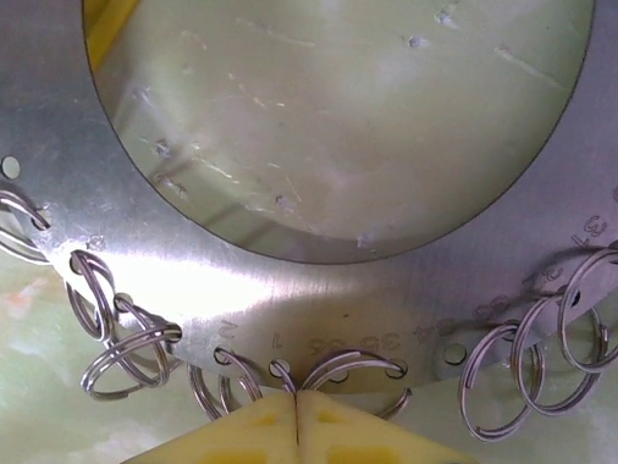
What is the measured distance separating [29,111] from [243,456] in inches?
2.91

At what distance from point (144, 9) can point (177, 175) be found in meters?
0.033

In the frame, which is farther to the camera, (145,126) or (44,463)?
(44,463)

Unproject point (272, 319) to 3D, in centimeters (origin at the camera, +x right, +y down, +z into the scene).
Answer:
(-0.7, 1.7, 9.5)

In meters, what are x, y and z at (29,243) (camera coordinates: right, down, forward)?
(-0.063, 0.003, 0.105)

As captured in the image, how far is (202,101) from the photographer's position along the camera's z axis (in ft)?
0.306

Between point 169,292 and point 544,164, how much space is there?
2.92 inches

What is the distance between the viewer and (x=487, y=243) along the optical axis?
0.286 ft

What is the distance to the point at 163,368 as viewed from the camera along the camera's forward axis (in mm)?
105

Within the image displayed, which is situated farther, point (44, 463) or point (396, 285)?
point (44, 463)

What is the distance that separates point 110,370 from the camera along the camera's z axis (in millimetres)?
110

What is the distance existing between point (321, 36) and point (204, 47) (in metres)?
0.023

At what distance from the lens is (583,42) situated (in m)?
0.083

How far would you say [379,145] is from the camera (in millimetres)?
91

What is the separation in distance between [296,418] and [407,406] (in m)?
0.032

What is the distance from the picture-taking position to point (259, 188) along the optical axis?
9.6 cm

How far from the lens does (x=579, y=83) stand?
8.1cm

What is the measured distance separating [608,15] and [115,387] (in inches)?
4.88

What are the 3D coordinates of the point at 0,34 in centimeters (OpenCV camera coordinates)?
(-5.8, -3.7, 8.5)

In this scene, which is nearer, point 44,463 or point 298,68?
point 298,68

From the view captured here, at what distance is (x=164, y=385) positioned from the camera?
0.109m
